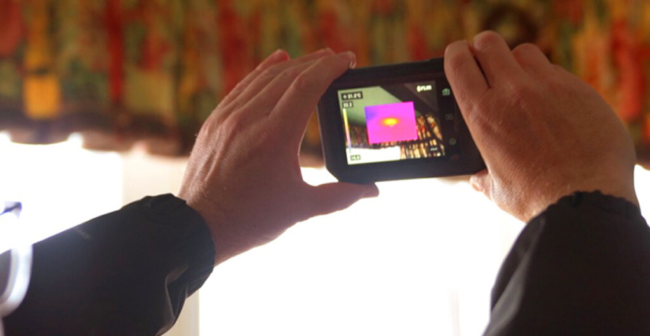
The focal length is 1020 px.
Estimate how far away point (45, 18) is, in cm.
101.7
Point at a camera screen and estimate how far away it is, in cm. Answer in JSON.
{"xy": [391, 122], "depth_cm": 77.7}
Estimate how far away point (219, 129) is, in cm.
74.8
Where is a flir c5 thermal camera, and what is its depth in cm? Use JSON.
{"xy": [395, 124], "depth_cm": 77.8}
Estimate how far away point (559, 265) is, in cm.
52.7
